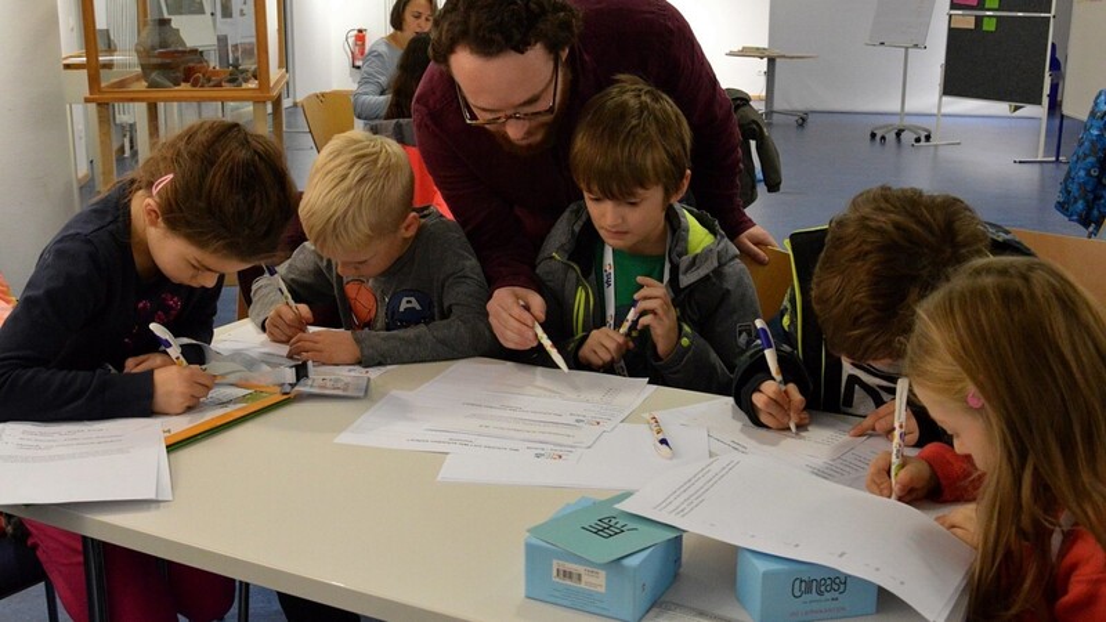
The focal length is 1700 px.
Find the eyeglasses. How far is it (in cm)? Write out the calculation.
Position in the image: (510, 115)
Edges: (462, 115), (556, 93)
Size in pixels = sqrt((556 - 462)**2 + (115 - 93)**2) = 97 px
True size ~ 13.1 cm
Distance from the camera = focal length * true size / size in pixels = 1700 * 13.1 / 97 = 229.6 cm
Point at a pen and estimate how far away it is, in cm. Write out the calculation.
Position in the image: (899, 430)
Edges: (892, 499), (903, 378)
Size in pixels = sqrt((903 - 892)**2 + (499 - 378)**2) = 121 px
True size ~ 12.9 cm
Distance from the camera = focal length * true size / size in pixels = 1700 * 12.9 / 121 = 181.2 cm
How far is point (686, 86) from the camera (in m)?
2.44
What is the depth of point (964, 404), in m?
1.61
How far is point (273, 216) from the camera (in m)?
2.05
